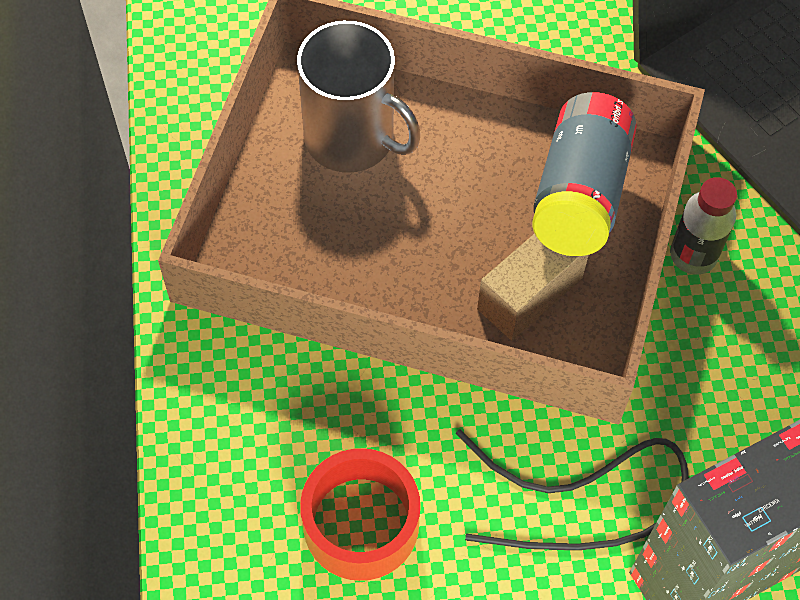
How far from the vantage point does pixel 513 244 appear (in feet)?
4.151

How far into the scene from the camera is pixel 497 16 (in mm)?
1383

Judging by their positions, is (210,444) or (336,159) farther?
(336,159)

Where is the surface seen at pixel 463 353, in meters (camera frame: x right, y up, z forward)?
(0.052, -0.044, 1.158)

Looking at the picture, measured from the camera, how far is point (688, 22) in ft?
4.437

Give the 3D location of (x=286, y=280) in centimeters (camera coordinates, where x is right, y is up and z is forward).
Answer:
(-9.9, 1.7, 124.6)

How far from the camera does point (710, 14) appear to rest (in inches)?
53.79

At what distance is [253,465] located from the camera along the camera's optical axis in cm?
117.1

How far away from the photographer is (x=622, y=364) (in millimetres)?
1213

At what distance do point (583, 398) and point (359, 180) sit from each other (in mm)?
295

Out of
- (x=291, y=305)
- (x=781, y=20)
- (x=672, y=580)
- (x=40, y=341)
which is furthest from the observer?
(x=781, y=20)

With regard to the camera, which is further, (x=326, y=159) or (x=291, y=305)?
(x=326, y=159)

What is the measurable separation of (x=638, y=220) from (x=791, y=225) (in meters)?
0.137

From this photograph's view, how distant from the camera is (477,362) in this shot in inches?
45.87

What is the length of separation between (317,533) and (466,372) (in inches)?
7.57

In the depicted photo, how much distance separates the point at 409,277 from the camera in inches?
49.17

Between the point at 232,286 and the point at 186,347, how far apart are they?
82mm
